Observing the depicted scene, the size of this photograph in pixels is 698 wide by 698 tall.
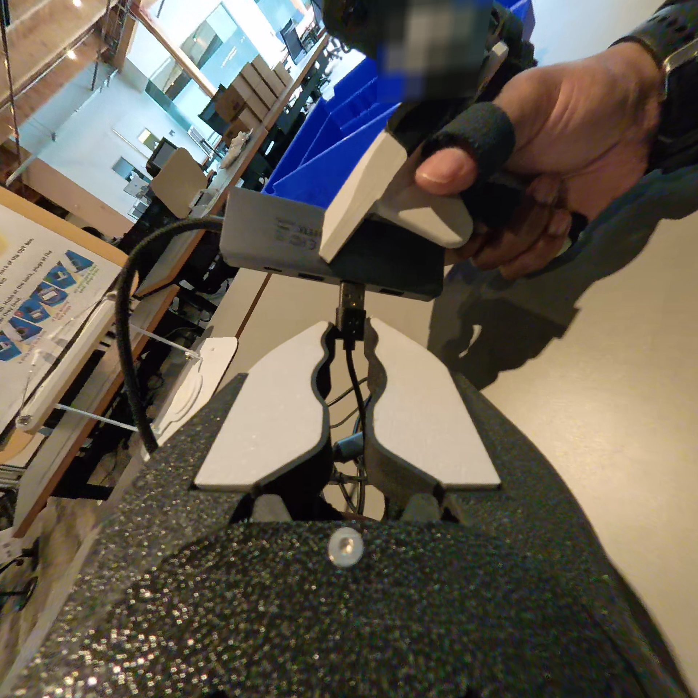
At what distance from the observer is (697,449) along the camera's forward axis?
12.5 centimetres

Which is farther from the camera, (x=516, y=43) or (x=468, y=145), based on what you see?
(x=516, y=43)

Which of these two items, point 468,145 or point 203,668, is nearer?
point 203,668

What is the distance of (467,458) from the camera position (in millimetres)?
70

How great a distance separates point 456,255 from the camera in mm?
179

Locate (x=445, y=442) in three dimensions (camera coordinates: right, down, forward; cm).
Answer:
(2.4, 2.3, 7.3)

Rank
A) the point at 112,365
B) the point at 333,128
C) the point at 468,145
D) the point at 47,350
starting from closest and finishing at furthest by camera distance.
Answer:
1. the point at 468,145
2. the point at 47,350
3. the point at 333,128
4. the point at 112,365

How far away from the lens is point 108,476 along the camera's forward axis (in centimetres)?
280.8

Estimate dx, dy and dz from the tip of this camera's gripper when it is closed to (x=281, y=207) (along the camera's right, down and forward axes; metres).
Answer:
(-0.031, -0.056, -0.008)

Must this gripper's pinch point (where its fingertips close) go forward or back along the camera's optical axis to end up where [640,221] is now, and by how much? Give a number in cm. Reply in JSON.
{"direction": "forward", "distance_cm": 3.7}

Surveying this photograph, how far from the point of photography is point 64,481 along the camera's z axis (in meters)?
1.312

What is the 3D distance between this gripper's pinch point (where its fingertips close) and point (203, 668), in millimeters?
119

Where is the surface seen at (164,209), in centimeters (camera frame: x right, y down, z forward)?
(-136.2, -102.9, 216.1)

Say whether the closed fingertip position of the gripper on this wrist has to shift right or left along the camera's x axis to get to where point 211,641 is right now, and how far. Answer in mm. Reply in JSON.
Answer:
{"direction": "left", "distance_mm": 19}

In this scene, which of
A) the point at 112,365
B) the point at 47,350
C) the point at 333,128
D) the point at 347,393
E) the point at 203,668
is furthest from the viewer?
the point at 112,365

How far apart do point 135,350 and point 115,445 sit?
2.130ft

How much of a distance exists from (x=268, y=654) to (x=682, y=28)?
0.258 metres

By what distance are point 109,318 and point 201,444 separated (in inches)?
19.53

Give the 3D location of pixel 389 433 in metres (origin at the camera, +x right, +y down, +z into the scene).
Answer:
(0.010, 0.022, 0.076)

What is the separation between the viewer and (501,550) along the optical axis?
5.1 cm

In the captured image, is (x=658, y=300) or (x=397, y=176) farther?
(x=658, y=300)

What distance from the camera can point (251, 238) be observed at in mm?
131

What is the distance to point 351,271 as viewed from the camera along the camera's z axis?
0.139 metres

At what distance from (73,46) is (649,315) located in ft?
26.676

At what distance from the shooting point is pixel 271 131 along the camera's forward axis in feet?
6.894

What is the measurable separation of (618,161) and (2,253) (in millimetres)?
643

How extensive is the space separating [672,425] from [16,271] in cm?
66.1
